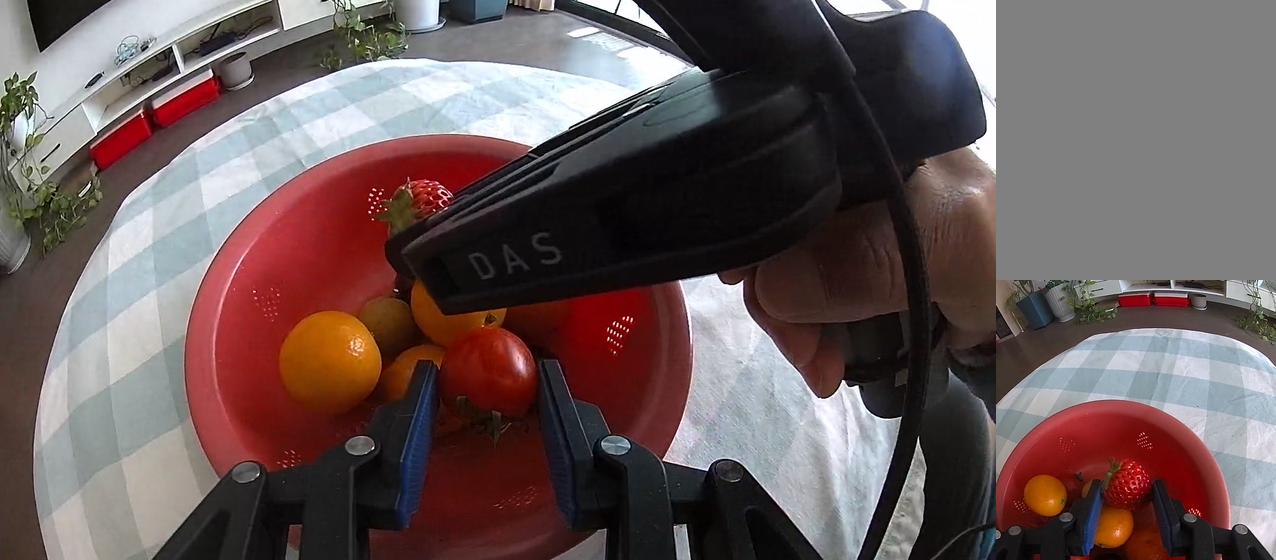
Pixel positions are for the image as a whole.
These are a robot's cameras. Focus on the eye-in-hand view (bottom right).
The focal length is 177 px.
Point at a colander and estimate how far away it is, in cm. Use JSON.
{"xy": [1098, 424], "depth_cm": 16.0}
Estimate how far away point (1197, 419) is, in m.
0.19
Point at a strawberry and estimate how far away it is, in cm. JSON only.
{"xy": [1128, 485], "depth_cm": 10.3}
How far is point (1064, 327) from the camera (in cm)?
160.7
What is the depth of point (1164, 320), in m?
1.25
